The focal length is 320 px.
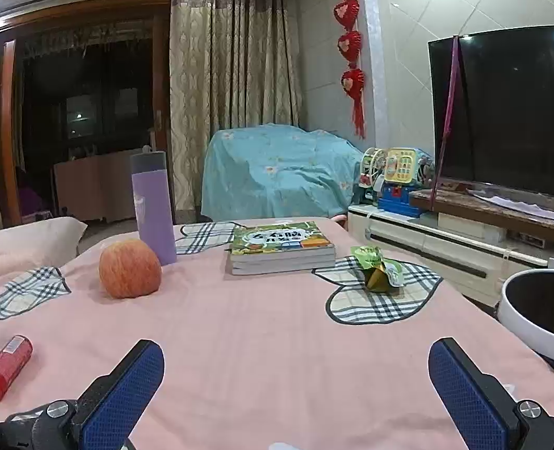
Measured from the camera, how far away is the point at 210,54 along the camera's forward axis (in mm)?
2297

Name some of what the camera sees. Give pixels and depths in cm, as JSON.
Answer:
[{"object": "dark balcony door", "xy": [84, 114], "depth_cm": 310.5}]

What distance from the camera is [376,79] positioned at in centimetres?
182.8

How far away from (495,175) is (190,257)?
126.4 centimetres

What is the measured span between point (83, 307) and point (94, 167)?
357.8 cm

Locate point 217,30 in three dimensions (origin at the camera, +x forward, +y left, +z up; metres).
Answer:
(2.287, 0.504, 1.612)

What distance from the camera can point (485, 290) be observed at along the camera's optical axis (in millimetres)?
1050

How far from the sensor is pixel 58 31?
207.1cm

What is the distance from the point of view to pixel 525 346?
0.724 feet

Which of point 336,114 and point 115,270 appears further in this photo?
point 336,114

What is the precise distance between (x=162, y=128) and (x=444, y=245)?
2.182 meters

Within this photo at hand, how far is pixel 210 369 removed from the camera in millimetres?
261

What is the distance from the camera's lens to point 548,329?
0.323m

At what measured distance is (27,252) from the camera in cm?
114.6

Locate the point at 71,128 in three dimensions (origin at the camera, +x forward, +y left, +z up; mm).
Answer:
(3069, 2374, 1146)

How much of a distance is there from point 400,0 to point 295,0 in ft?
4.324

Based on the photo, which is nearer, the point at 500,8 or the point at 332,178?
the point at 500,8

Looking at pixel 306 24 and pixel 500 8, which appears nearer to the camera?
pixel 500 8
